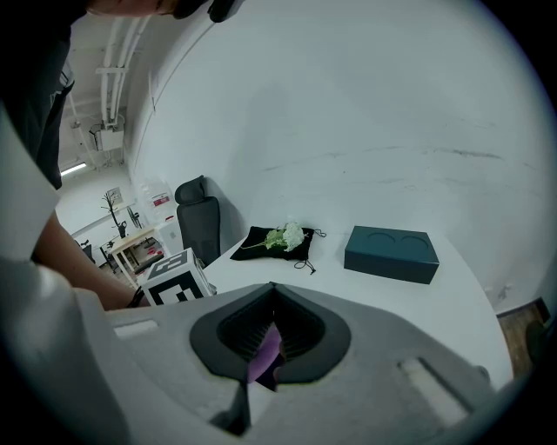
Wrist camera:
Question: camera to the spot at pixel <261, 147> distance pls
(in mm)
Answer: The spot at pixel <261, 147> sits about 532 millimetres away.

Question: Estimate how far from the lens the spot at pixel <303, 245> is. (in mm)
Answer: Looks like 459 millimetres.

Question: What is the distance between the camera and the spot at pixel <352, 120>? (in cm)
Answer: Maybe 33.6 centimetres.

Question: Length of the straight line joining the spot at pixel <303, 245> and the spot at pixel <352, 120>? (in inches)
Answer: About 18.2 inches apart.

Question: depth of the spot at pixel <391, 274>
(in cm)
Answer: Close to 26.0 centimetres.

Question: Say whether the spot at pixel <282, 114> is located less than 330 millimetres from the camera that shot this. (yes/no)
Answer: No

